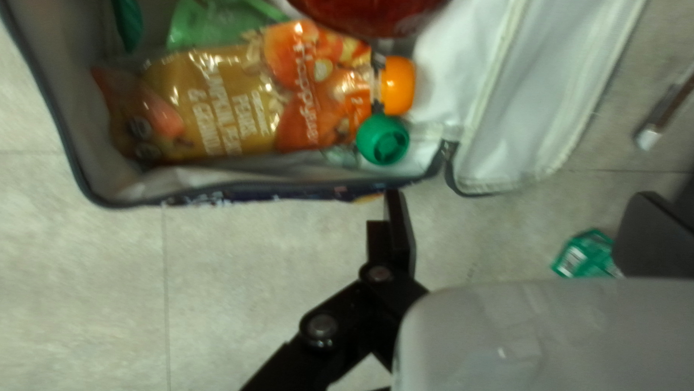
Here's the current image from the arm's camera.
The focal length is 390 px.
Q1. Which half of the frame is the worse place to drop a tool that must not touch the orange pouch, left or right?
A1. left

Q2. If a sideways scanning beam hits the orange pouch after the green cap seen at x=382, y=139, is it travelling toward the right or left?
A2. left

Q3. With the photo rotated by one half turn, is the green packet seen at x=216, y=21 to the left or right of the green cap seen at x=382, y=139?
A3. right

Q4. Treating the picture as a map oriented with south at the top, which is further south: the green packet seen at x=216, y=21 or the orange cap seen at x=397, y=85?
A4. the green packet

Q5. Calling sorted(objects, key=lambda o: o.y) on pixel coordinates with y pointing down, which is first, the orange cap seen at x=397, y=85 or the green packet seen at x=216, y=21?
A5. the green packet

